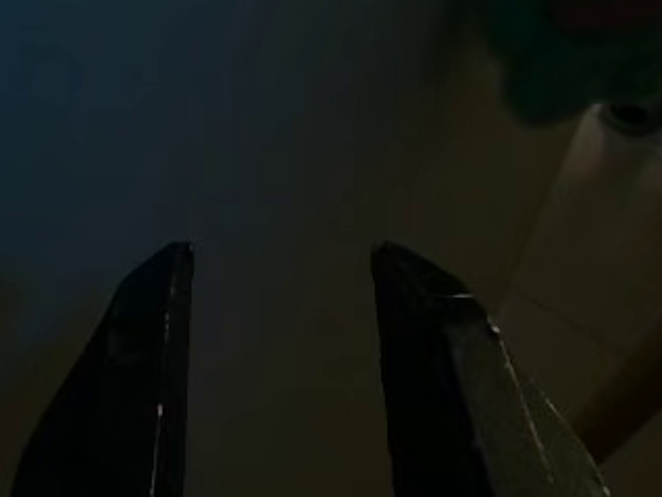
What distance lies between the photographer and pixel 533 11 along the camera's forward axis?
245 mm

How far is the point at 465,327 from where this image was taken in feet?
0.285

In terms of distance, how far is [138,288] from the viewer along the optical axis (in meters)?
0.097

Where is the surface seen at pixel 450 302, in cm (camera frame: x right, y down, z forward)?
(1.2, 0.5, 9.0)

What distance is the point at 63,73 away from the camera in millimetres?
108

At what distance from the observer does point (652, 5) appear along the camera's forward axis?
0.779 feet

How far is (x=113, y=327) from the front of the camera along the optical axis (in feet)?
0.292

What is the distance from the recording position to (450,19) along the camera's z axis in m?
0.245

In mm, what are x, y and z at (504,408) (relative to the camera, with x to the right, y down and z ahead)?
(15, 14, 79)

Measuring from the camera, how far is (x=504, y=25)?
25.3 centimetres

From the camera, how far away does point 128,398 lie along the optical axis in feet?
0.257

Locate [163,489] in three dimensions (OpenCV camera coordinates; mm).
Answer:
(-15, 21, 73)
